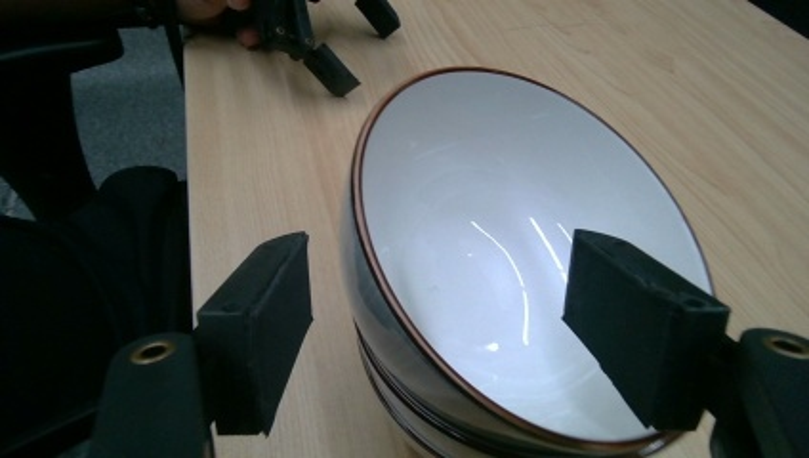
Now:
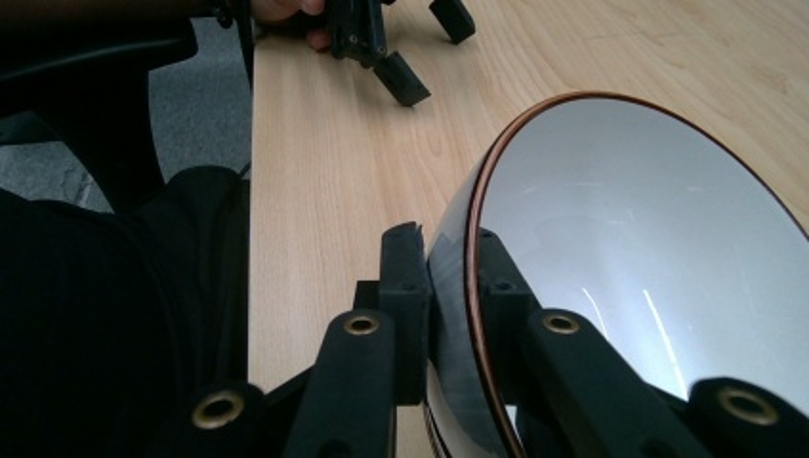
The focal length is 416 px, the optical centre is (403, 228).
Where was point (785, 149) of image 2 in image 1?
[674, 119]
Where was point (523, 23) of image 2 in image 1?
[445, 18]
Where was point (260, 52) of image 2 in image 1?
[190, 51]
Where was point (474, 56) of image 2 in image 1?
[401, 49]
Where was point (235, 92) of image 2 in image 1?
[171, 105]
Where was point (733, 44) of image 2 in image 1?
[629, 32]
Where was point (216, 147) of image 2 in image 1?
[154, 163]
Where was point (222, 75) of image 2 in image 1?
[155, 88]
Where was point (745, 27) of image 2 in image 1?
[638, 18]
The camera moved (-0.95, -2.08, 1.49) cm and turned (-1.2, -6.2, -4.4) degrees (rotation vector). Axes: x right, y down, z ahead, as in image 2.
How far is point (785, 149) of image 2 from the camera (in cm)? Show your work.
Same point in image 1: (674, 119)
Lens distortion: small
Without the rotation = (674, 119) rotated by (1.2, 6.2, 4.4) degrees = (754, 125)
Parallax in x = 754 - 785 = -31 px
Pixels from centre = 754 - 403 = 351 px
Depth = (focal length · move right - pixels from centre · move ahead) / parallax = (416 · (-0.95) - 351 · 1.49) / (-31) = (-395.2 - 522.99) / (-31) = -918.19 / (-31) = 29.6 cm
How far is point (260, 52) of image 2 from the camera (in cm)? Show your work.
Same point in image 1: (190, 51)
Lens distortion: small
Without the rotation = (190, 51) rotated by (1.2, 6.2, 4.4) degrees = (256, 35)
Parallax in y = 35 - 52 = -17 px
Pixels from centre = 35 - 228 = -193 px
Depth = (focal length · move down - pixels from centre · move ahead) / parallax = (416 · (-2.08) - (-193) · 1.49) / (-17) = (-865.28 - (-287.57)) / (-17) = -577.71 / (-17) = 34.0 cm
